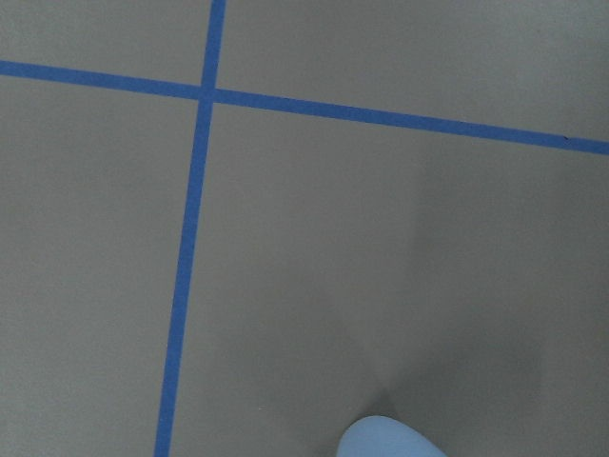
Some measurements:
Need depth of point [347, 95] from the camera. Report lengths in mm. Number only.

319

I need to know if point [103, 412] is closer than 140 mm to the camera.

no

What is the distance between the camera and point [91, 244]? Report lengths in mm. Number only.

299

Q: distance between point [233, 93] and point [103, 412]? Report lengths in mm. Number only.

235

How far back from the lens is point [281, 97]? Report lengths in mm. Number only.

314

